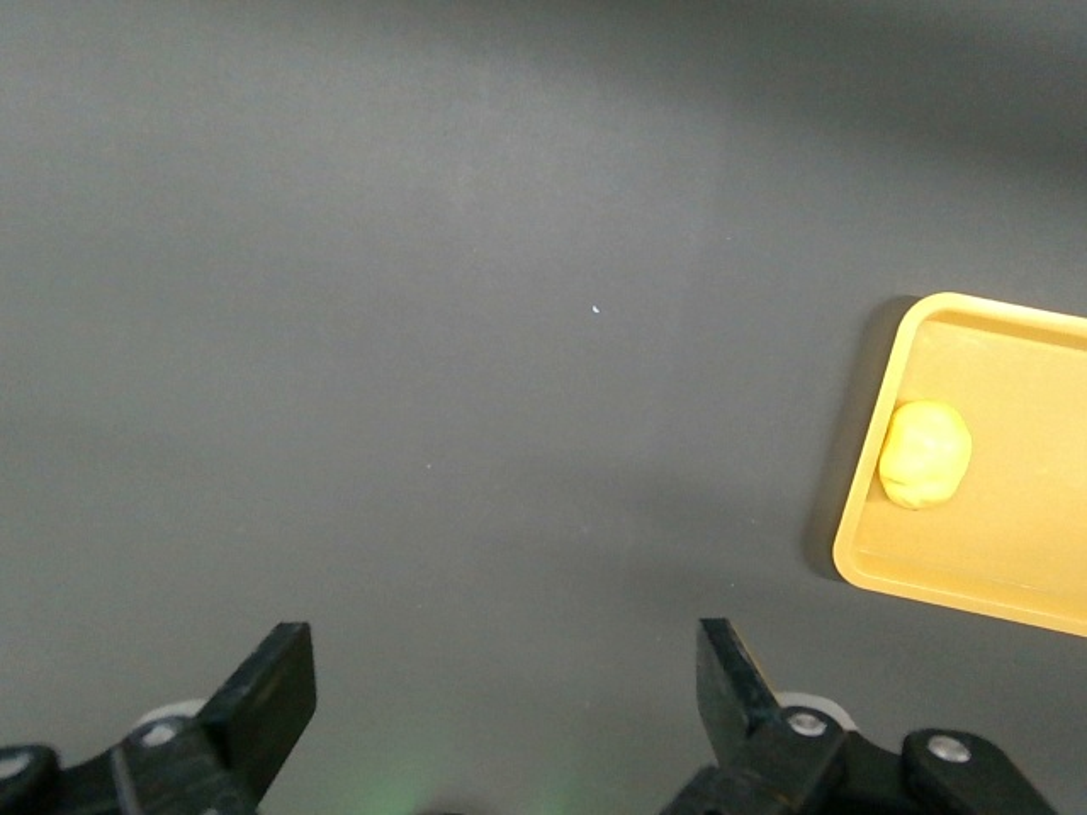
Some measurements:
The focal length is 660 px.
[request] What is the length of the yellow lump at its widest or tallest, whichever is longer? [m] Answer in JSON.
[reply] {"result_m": 0.093}
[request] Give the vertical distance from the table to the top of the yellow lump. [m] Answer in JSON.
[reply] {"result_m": 0.051}
